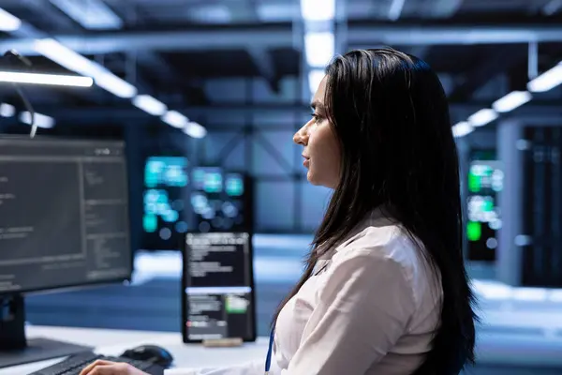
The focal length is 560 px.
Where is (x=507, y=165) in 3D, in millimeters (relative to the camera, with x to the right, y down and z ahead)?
(3630, -353, 8945)

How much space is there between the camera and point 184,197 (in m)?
12.4

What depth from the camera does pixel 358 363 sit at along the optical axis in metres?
0.92

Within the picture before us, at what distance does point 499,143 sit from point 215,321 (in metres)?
8.69

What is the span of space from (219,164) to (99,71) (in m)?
8.38

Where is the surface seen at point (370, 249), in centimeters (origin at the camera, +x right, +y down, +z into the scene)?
(15, 11, 94)

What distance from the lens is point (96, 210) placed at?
183 cm

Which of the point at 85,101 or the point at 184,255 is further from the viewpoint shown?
the point at 85,101

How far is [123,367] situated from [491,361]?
4.49 m

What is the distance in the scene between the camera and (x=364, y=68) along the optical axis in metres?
1.05

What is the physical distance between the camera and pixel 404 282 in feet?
3.04

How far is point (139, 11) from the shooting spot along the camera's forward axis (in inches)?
319

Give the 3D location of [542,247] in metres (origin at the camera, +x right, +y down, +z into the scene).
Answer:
(4.27, 0.98, 9.09)

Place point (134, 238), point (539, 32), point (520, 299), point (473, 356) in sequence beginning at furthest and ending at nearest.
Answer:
point (134, 238) > point (520, 299) > point (539, 32) > point (473, 356)

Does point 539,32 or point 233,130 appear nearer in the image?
point 539,32

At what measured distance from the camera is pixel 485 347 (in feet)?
17.7

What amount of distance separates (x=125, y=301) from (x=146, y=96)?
292 centimetres

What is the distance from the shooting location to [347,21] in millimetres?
5320

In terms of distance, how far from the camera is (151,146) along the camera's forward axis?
43.1 feet

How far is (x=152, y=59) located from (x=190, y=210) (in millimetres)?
3466

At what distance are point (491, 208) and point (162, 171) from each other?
277 inches

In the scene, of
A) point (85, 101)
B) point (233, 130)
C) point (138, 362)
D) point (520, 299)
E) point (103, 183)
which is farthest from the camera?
point (233, 130)
